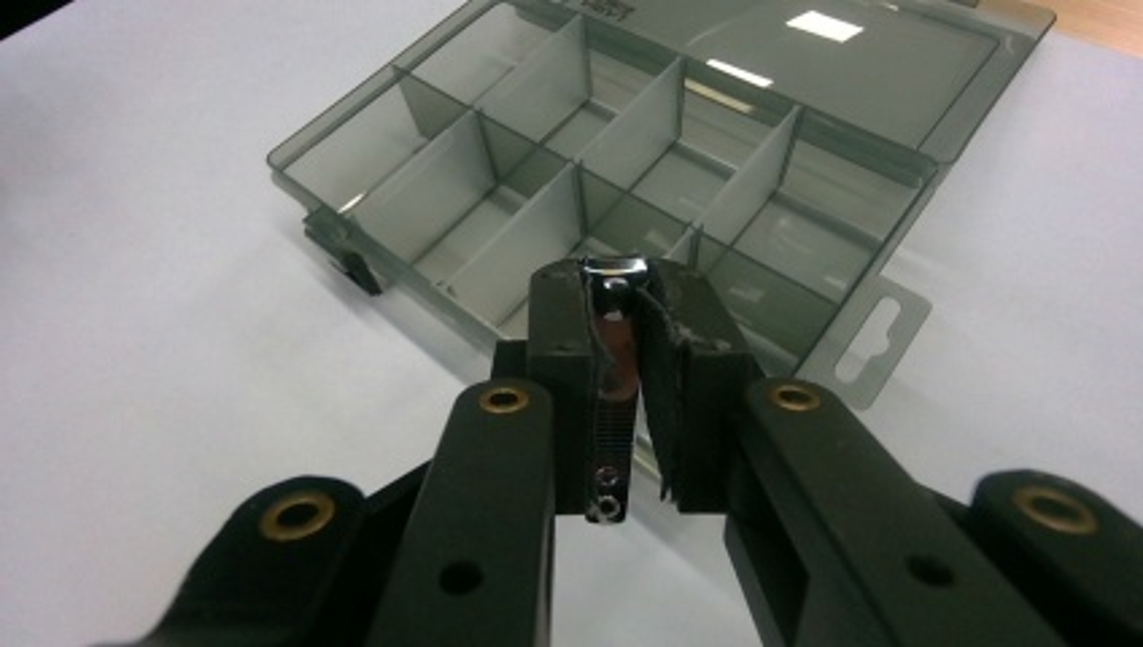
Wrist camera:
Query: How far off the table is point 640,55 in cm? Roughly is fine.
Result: 4 centimetres
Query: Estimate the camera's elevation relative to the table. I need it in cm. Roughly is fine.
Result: 19 centimetres
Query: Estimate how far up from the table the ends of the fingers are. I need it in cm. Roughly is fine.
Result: 8 centimetres
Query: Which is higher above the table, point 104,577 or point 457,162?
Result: Point 457,162
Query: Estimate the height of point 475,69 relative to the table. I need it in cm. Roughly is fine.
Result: 3 centimetres
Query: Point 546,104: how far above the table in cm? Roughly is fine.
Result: 2 centimetres
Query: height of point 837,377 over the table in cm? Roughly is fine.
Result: 3 centimetres
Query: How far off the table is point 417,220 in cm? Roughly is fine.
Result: 2 centimetres
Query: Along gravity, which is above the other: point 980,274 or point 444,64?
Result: Point 444,64
